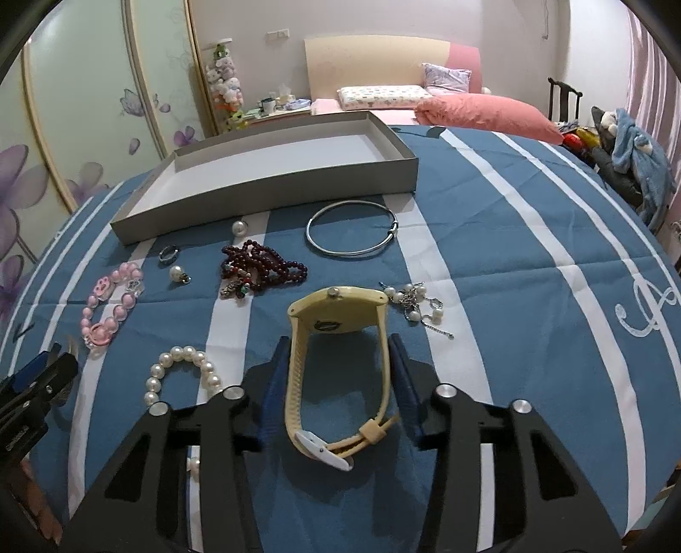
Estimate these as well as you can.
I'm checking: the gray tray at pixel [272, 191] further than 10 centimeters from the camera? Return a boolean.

true

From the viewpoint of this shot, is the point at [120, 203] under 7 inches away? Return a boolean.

false

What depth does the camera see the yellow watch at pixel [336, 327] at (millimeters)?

132 millimeters

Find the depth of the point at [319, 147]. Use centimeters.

32.1 centimeters

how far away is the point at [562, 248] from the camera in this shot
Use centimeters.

17.1 centimeters

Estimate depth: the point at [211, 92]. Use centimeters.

150.0 centimeters

